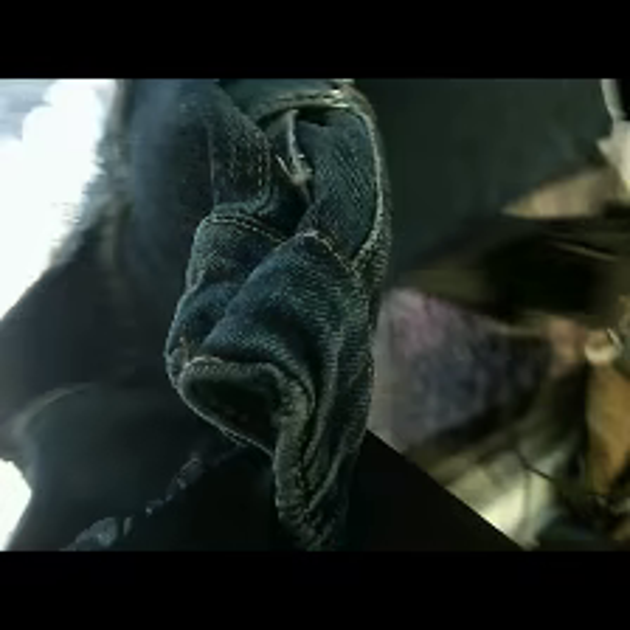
<question>nearer the camera? point 518,459 or point 459,226</question>
<answer>In this photo, of point 518,459 and point 459,226, the one closer to the camera is point 459,226.</answer>
<question>For this image, is point 496,457 less than 36 cm away from the camera?</question>
<answer>Nope.</answer>
<question>Point 569,465 — depth?</question>
<answer>The photo places point 569,465 at a depth of 98.9 cm.</answer>
<question>Estimate the distance between the camera and point 592,507.</question>
<answer>Point 592,507 lies at roughly 93.6 cm from the camera.</answer>
<question>What distance is point 544,361 from the camera at?</question>
<answer>The scene depth at point 544,361 is 93.4 cm.</answer>
<question>If I drew a straight line from point 544,361 to point 606,198, how long would it be?</question>
<answer>In the real scene, point 544,361 and point 606,198 are separated by 28.2 cm, point to point.</answer>
